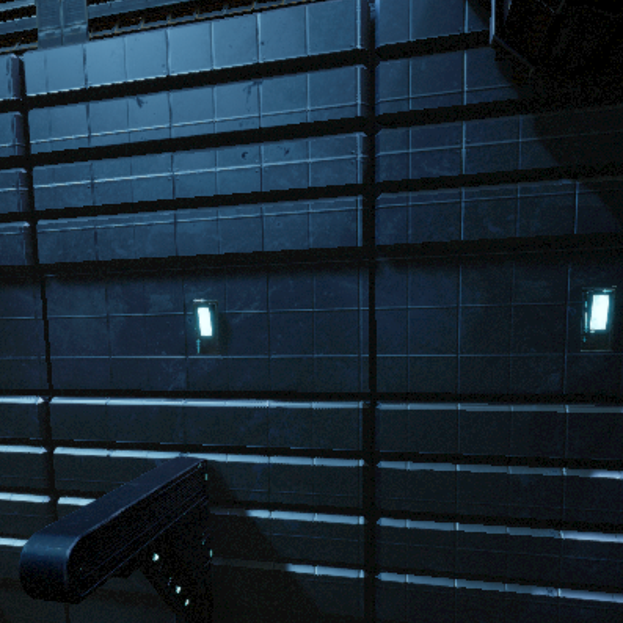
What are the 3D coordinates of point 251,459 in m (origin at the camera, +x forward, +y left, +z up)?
(8.19, 1.01, -2.51)

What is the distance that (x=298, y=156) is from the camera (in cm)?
815

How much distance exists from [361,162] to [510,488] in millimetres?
5389

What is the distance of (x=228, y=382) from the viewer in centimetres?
849

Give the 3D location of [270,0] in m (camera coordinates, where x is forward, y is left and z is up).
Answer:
(9.05, 0.69, 4.98)

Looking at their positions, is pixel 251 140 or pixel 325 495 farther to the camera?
pixel 251 140

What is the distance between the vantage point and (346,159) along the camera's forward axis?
8.01 meters

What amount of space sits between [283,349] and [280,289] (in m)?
0.98

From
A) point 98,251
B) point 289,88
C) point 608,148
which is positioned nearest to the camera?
point 608,148

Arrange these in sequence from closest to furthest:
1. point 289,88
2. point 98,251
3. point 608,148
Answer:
point 608,148 → point 289,88 → point 98,251

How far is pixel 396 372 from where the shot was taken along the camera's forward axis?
26.1 ft

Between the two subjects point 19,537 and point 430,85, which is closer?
point 430,85

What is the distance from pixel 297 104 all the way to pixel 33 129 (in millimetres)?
4675

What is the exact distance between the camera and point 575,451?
283 inches

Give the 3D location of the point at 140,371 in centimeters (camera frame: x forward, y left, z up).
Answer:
(882, 306, -109)

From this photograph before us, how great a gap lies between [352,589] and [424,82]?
25.8ft

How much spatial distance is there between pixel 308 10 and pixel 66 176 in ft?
15.5

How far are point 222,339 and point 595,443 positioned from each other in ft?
19.5

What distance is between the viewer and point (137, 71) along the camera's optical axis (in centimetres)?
874

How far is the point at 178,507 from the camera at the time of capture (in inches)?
283

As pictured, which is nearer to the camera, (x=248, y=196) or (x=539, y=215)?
(x=539, y=215)

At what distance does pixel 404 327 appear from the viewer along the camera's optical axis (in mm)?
7947

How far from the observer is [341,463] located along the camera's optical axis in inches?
310
